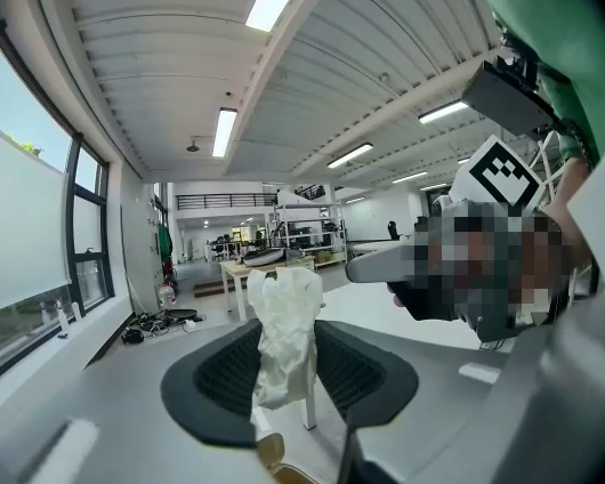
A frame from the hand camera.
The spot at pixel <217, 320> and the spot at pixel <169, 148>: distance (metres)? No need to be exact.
~3.04 metres

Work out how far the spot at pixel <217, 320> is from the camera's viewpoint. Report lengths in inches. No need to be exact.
~79 inches

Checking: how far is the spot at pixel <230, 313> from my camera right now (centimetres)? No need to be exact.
~223 centimetres

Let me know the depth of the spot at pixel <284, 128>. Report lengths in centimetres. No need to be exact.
~258 centimetres

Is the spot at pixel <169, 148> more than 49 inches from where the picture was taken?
Yes

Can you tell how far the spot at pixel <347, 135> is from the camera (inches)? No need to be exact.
~113 inches

